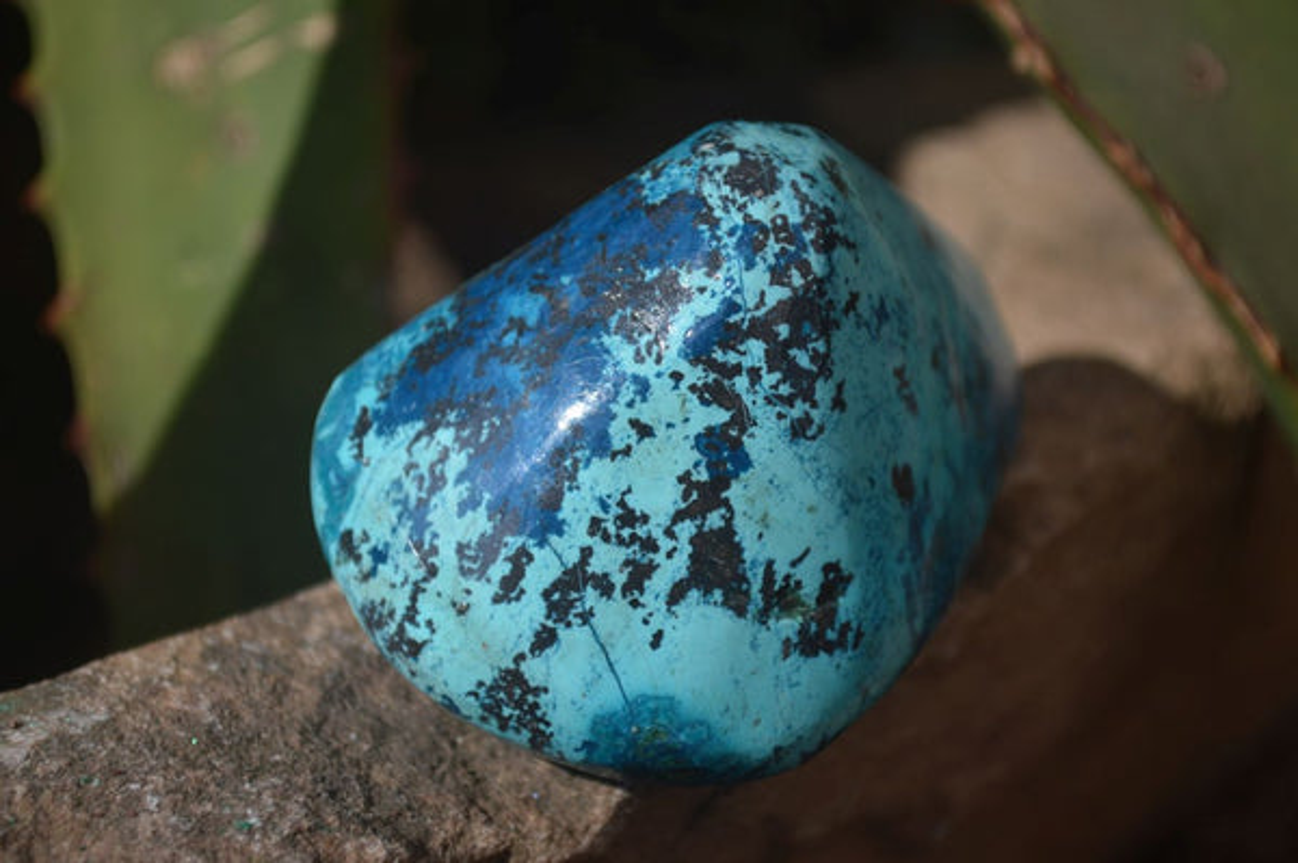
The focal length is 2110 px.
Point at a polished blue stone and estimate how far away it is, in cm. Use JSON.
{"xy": [676, 461], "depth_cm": 17.6}
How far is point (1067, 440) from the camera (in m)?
0.255
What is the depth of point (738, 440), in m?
0.177
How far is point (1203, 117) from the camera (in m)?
0.181
